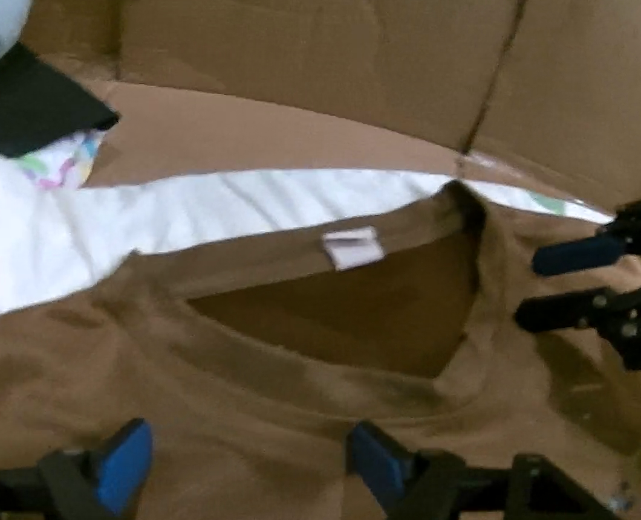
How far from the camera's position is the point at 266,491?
0.126 m

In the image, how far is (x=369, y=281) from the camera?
19.2 cm

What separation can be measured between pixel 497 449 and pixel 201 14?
32.5cm

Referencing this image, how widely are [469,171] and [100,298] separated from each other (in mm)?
286

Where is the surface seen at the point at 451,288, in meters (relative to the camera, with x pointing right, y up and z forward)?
(0.060, -0.012, 0.199)

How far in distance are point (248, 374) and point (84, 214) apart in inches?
4.31

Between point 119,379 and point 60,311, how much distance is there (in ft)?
0.114

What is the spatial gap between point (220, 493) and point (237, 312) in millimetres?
68

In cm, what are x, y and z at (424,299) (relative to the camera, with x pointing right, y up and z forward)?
(4.5, -1.6, 19.0)

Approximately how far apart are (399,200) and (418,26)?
141mm

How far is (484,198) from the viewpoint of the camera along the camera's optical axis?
0.769 ft

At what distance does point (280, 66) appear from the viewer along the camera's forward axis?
318mm

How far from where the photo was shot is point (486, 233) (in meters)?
0.218

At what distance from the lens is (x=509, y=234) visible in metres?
0.236

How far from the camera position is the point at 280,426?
14.1cm

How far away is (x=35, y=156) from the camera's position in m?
0.207

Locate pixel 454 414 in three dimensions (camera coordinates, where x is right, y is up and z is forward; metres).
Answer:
(0.053, -0.057, 0.160)

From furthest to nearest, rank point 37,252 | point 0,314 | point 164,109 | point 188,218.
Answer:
point 164,109, point 188,218, point 37,252, point 0,314

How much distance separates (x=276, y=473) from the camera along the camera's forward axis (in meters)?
0.131

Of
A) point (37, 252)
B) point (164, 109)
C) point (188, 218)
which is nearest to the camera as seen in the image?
point (37, 252)

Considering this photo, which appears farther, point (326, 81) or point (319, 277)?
point (326, 81)

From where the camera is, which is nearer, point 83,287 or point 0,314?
point 0,314

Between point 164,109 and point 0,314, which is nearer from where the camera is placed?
point 0,314
